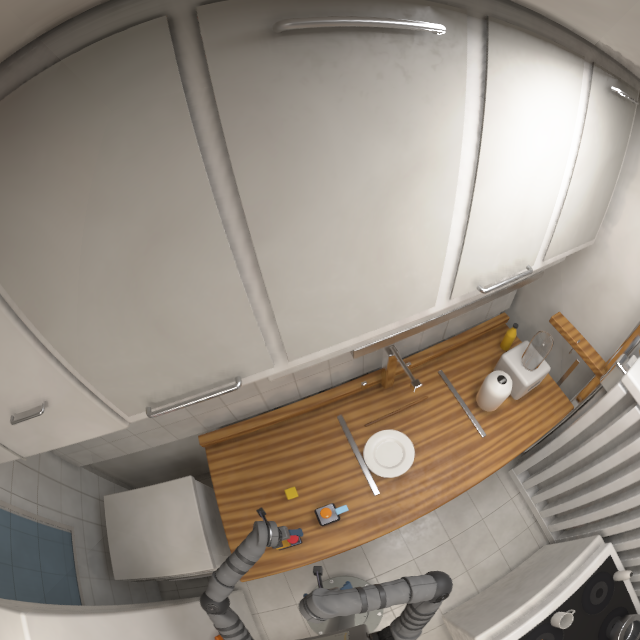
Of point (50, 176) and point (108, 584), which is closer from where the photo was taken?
point (50, 176)

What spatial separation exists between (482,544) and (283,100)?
2.67 m

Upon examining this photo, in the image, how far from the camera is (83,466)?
5.193ft

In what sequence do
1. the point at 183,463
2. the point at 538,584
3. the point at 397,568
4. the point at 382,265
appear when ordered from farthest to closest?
the point at 183,463 > the point at 397,568 > the point at 538,584 > the point at 382,265

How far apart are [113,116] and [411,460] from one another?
64.60 inches

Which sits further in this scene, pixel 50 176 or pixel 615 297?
pixel 615 297

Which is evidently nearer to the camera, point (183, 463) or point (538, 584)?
point (538, 584)

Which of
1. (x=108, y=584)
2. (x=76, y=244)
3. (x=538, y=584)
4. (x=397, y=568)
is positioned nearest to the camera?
(x=76, y=244)

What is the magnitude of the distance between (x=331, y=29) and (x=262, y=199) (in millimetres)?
303

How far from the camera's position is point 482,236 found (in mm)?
743

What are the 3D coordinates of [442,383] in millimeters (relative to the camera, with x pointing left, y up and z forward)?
(-709, -368, 1669)

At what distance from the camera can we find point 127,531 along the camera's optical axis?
1.22 metres

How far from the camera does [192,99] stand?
0.33 m

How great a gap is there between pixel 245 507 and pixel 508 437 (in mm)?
1427

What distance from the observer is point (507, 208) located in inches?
27.64

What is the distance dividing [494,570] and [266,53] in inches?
111.58

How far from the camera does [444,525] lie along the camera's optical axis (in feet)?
5.92

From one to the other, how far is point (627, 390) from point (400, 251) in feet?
4.31

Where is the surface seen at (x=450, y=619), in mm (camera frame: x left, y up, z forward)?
(-836, -1918, 1180)

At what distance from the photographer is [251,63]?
0.32 metres

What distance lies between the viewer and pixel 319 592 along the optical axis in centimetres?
53.1

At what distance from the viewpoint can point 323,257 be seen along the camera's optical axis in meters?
0.61

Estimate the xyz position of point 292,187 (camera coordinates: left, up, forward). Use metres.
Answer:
(0.046, 0.222, 0.484)
